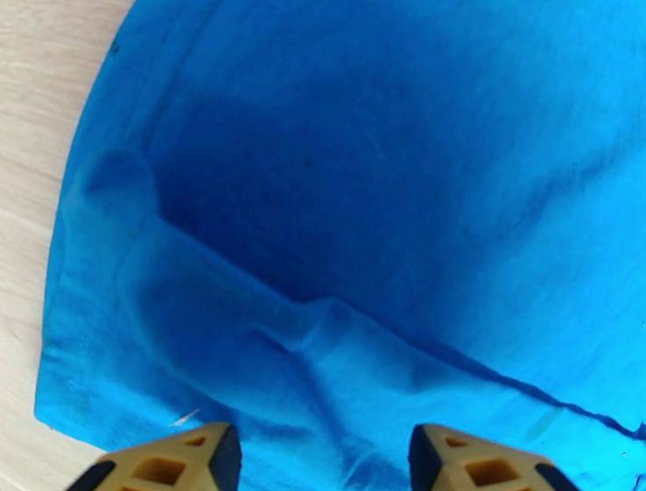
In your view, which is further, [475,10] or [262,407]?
[262,407]

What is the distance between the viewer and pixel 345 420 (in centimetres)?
10.5

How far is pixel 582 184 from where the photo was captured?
0.292 ft

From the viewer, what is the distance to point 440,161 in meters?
0.084

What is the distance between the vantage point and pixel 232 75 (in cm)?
7.4

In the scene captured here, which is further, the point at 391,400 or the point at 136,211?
the point at 391,400

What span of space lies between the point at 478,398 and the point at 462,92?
0.095 meters

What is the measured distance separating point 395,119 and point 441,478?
0.263ft

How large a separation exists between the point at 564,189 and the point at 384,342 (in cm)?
6.9

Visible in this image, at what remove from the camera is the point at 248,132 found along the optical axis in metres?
0.078

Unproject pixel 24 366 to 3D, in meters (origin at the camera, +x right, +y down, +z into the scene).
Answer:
(-0.108, 0.042, 0.091)

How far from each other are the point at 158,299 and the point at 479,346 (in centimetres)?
9.3

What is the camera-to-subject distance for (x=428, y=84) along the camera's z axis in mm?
78

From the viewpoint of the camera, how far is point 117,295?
8.5 cm

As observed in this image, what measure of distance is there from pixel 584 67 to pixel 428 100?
0.188ft

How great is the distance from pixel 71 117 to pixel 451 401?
13.8 cm

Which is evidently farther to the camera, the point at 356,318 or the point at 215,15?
the point at 356,318

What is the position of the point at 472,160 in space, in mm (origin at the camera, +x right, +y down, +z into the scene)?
(37, -21, 84)

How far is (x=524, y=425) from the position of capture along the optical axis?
0.117m

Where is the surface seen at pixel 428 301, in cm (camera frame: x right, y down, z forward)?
(2.8, 1.5, 9.6)

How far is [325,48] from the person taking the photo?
7.3 cm
